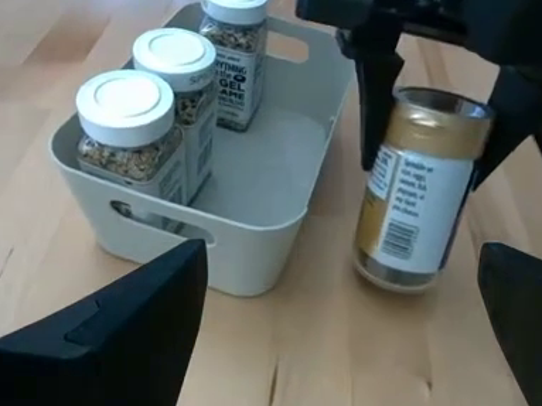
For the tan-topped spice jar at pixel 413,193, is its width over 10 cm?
No.
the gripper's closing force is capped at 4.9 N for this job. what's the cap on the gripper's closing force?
4.9 N
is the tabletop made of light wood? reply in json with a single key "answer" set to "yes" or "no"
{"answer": "yes"}
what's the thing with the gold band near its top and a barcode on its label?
it's a seasoning jar.
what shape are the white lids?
round and flat-topped
